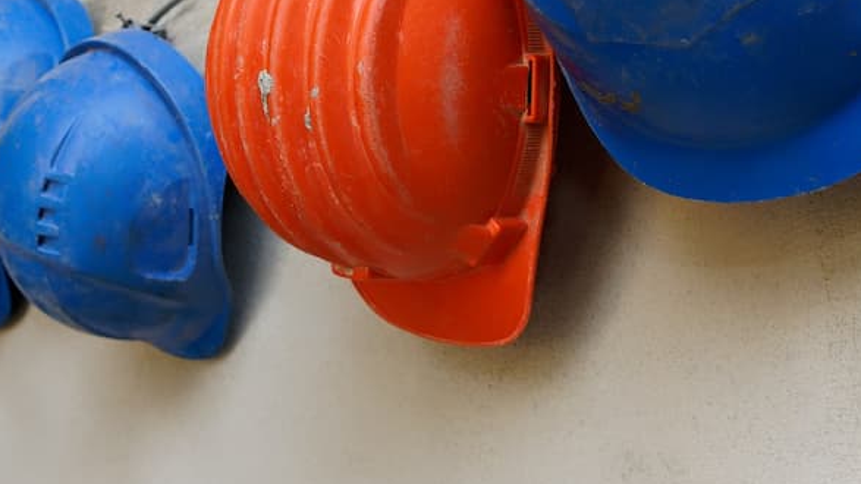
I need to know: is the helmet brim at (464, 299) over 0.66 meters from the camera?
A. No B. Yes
B
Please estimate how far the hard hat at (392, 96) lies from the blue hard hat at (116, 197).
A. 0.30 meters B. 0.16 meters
A
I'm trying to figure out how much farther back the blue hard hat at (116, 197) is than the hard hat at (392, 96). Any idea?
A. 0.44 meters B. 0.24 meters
B
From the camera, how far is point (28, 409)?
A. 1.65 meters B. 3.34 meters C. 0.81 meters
A
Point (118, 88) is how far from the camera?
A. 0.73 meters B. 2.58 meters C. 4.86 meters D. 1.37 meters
D
